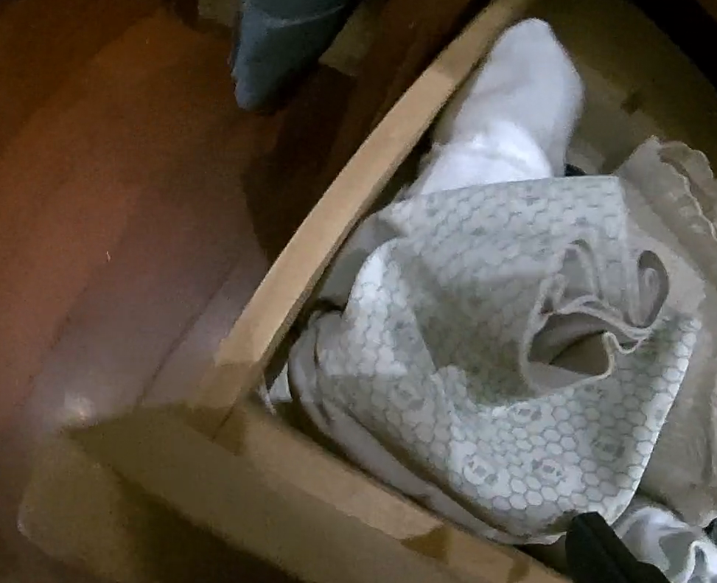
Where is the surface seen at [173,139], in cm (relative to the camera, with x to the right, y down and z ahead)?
(-20.1, -17.4, 45.1)

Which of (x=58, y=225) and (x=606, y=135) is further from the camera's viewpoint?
(x=58, y=225)

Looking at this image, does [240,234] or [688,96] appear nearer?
[688,96]

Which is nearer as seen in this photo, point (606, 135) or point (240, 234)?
point (606, 135)

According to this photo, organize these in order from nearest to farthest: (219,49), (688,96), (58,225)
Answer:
(688,96) < (58,225) < (219,49)

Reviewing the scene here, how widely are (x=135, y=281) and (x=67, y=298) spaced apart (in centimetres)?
7.8

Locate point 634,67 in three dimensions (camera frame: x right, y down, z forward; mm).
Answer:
(161, -148, 216)

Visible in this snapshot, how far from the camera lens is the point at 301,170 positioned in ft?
1.54

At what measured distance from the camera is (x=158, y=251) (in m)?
0.42

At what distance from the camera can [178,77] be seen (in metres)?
0.47

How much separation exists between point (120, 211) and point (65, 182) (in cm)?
8.4

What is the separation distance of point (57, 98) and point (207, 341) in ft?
1.22

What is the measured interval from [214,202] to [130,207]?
90mm

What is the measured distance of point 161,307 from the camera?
16.10 inches

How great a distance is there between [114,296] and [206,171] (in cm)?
15.7

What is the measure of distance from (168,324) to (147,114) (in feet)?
0.81

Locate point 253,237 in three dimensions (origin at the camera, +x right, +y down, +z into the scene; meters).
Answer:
(-0.103, -0.056, 0.443)

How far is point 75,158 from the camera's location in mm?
422

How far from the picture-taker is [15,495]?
0.33 metres

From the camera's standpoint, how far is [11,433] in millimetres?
344

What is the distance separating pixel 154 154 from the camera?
1.452 ft

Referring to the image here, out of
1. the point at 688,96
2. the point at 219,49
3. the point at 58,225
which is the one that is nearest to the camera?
the point at 688,96

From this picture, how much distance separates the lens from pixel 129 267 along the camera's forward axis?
0.41m
